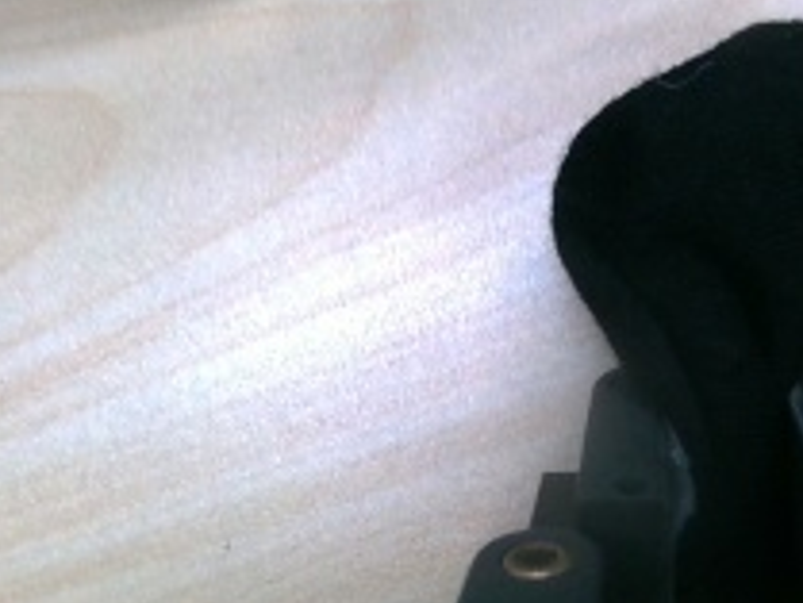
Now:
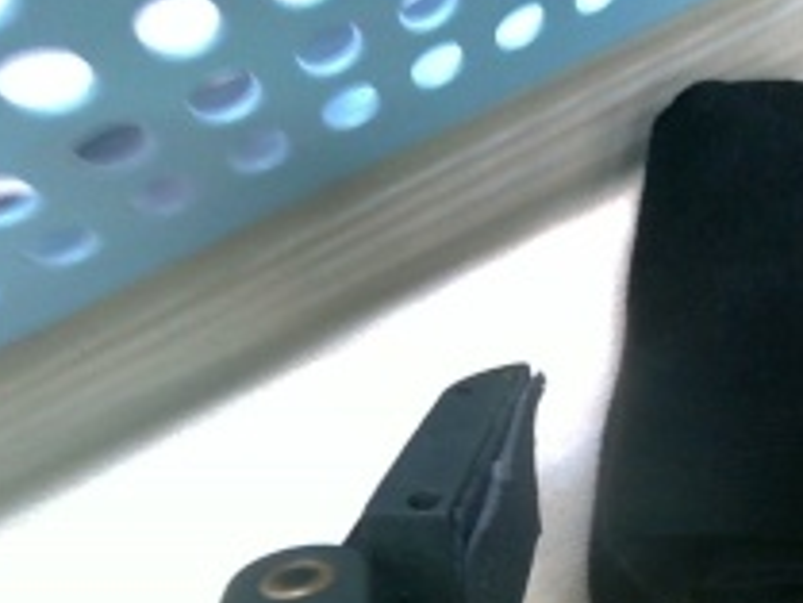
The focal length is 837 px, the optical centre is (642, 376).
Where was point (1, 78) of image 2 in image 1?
out of view
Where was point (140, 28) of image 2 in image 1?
out of view
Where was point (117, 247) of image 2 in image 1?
out of view
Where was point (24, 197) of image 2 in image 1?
out of view
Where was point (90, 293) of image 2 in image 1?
out of view
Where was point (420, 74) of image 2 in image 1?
out of view
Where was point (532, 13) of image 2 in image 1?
out of view
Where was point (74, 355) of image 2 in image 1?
out of view
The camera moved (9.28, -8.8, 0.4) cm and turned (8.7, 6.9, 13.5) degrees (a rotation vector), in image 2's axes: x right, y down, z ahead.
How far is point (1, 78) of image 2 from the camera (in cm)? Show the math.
In image 1: out of view, so can't triangulate
Estimated depth ≈ 8.6 cm
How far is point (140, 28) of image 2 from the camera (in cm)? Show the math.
In image 1: out of view, so can't triangulate
Estimated depth ≈ 9.1 cm
